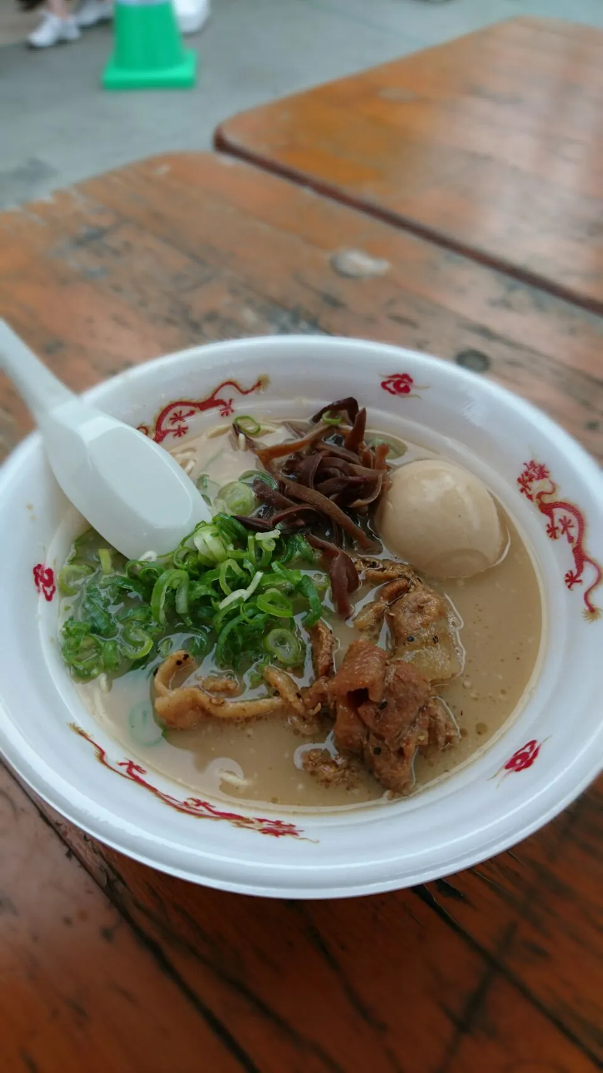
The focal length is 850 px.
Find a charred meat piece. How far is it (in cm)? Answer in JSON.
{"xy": [386, 714], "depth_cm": 24.6}
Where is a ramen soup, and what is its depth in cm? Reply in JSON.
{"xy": [312, 618], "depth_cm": 28.5}
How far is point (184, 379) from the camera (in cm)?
32.4
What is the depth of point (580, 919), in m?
0.220
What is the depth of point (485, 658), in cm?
28.0
